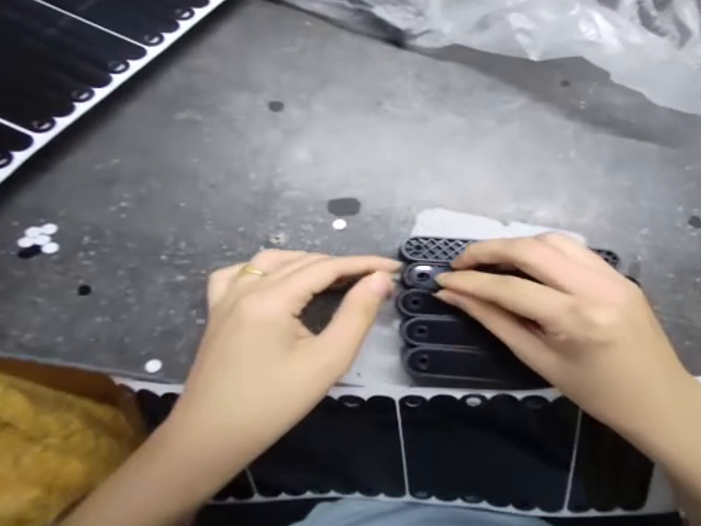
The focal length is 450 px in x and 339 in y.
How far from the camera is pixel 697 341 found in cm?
28.7

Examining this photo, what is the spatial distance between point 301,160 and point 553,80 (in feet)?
0.70

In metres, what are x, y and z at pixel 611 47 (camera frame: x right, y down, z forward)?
(0.163, -0.178, 0.238)

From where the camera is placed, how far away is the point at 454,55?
312mm

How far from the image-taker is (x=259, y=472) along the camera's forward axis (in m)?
0.36

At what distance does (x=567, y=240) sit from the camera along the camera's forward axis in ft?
0.69

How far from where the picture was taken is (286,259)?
0.26m

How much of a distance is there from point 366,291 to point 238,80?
22.0cm

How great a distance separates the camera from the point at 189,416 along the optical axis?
0.22 metres

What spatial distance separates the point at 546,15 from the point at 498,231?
0.635ft

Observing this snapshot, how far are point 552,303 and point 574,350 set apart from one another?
0.089ft

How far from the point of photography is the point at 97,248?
0.31 metres

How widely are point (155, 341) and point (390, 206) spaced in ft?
0.58

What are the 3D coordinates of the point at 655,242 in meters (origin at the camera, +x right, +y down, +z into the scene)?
(0.219, -0.018, 0.294)

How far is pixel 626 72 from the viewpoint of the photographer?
9.80 inches

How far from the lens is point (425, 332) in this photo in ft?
0.85

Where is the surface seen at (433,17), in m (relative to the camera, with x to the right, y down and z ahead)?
(0.060, -0.236, 0.293)

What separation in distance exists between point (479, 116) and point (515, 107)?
31 mm
